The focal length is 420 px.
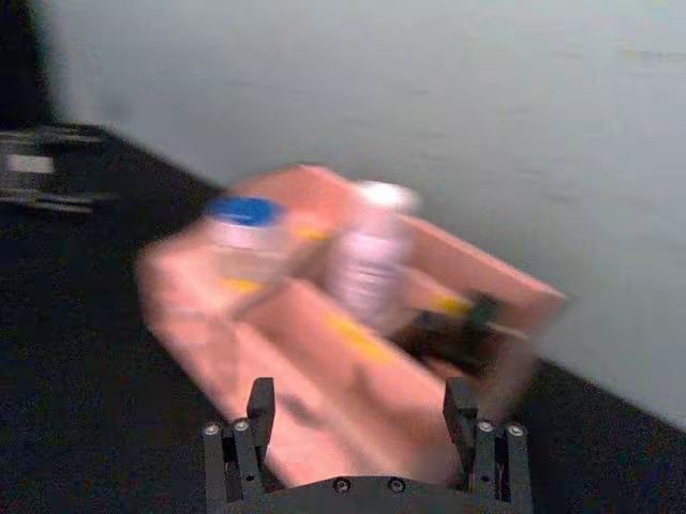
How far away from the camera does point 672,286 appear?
0.35 meters

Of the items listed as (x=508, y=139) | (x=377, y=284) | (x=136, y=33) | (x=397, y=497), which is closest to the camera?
(x=397, y=497)

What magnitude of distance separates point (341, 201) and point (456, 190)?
0.391 feet

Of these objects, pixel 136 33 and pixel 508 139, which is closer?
pixel 508 139

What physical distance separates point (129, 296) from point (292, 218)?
19.0 centimetres

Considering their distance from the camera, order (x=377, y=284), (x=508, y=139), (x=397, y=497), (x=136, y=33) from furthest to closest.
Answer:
(x=136, y=33) → (x=508, y=139) → (x=377, y=284) → (x=397, y=497)

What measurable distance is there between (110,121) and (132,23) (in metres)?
0.22

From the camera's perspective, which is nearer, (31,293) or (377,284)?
(377,284)

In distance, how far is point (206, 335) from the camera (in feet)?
1.14

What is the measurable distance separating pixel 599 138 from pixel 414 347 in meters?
0.23

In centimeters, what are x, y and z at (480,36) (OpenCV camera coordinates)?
(12.1, -19.0, 36.1)

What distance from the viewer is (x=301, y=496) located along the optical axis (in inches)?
4.05

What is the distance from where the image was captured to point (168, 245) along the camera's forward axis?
372 mm

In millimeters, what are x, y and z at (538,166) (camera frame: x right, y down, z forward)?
(177, -81, 376)

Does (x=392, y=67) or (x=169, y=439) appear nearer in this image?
(x=169, y=439)

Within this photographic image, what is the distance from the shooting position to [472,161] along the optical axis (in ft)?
1.35

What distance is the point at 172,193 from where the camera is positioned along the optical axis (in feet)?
2.08

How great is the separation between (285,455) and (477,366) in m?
0.15

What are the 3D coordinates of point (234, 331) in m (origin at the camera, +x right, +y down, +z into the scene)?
(-0.075, 0.052, 0.298)

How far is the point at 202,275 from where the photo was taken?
1.163 ft

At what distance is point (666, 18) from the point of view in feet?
0.95

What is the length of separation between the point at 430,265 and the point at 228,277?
0.17m

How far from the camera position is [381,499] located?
0.329ft
